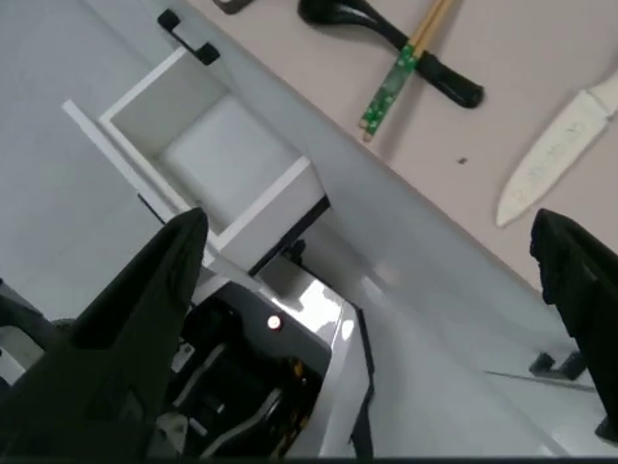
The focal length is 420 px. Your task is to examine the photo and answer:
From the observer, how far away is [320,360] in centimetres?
81.2

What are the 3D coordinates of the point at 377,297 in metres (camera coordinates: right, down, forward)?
(0.158, 0.150, 0.958)

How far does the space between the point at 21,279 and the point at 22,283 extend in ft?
0.042

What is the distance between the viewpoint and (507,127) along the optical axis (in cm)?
26.4

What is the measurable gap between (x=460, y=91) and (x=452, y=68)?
0.078 ft

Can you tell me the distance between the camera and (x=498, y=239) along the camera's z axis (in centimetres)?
24.9

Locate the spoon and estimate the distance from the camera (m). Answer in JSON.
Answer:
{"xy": [376, 25], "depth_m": 0.282}

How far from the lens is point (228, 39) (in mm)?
338

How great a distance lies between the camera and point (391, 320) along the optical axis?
3.097ft

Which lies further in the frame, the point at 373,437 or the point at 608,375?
the point at 373,437

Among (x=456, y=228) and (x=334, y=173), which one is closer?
(x=456, y=228)

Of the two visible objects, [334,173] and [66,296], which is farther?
[66,296]

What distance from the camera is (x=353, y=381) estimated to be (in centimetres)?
80.4

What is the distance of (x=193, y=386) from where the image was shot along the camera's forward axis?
2.763 ft

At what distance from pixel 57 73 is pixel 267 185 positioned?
102.7 centimetres

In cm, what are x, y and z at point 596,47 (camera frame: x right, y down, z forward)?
(19.3, -12.4, 26.6)

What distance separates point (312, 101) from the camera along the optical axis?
29.9cm

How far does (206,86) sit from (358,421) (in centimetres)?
70.4
